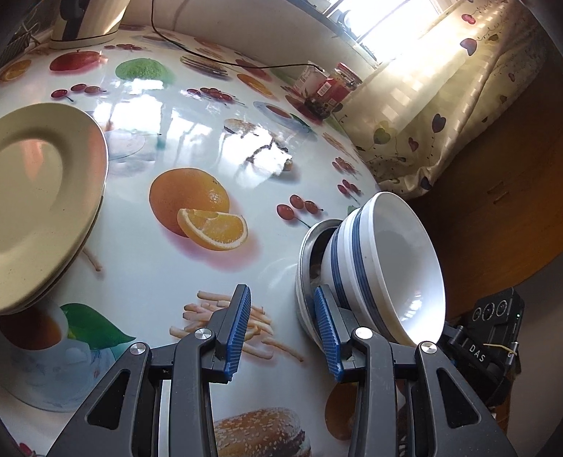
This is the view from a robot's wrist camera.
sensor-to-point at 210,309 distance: 126 mm
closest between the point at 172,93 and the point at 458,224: the point at 172,93
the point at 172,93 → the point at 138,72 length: 70 mm
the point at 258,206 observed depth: 197 mm
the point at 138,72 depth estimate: 189 mm
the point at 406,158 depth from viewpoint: 635 mm
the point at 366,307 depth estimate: 98 mm
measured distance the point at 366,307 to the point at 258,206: 131 mm
